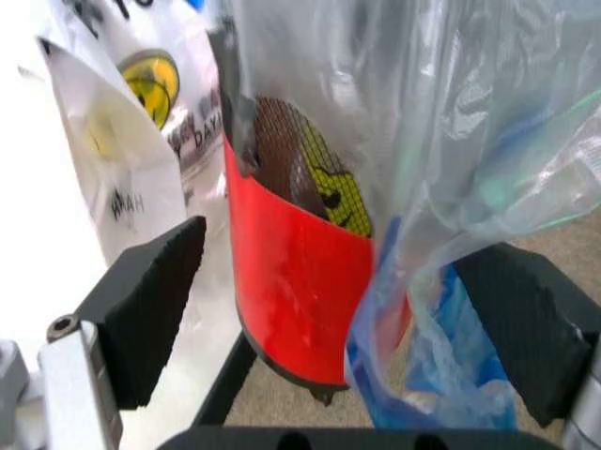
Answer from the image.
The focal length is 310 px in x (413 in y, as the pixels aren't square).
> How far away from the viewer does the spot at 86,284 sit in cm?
The spot at 86,284 sits about 33.9 cm away.
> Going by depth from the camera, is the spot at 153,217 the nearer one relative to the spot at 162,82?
yes
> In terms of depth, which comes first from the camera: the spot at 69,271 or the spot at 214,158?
It looks like the spot at 69,271 is nearer.
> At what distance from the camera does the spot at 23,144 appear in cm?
The depth is 29.3 cm.
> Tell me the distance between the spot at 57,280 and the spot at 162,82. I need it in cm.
They're about 20.2 cm apart.
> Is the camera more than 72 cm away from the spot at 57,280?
no
